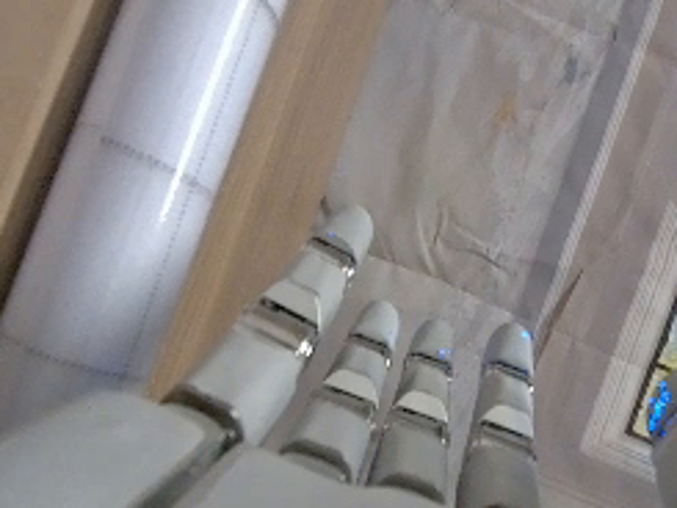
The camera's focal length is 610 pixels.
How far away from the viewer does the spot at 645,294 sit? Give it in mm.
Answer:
approximately 453 mm
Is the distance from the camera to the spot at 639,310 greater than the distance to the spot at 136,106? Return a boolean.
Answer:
true
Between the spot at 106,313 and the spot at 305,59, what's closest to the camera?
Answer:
the spot at 106,313
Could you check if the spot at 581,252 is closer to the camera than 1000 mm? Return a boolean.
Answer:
true
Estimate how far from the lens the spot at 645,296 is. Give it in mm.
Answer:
approximately 453 mm
